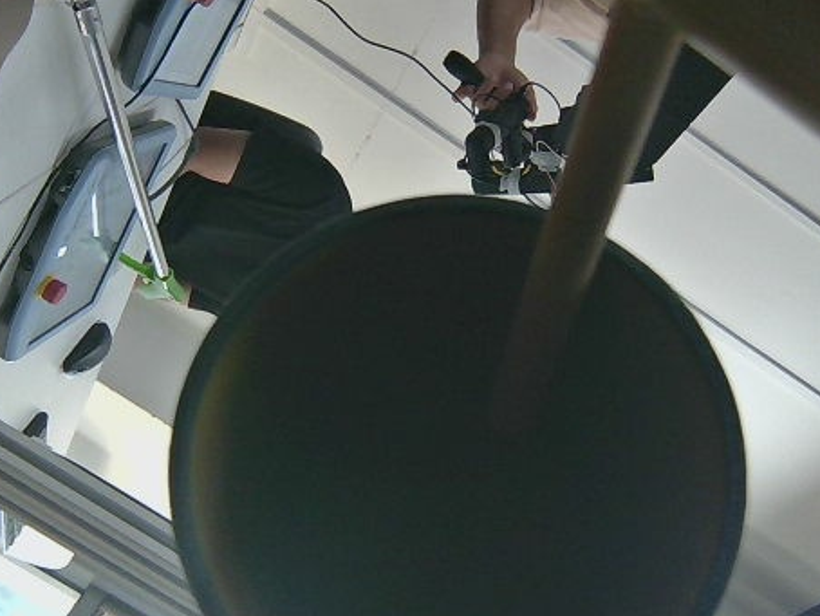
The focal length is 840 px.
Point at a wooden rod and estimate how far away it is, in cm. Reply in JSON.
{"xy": [642, 44], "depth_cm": 10.7}
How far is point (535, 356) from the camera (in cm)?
12.9
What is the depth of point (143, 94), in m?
0.917
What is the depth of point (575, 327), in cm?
12.9
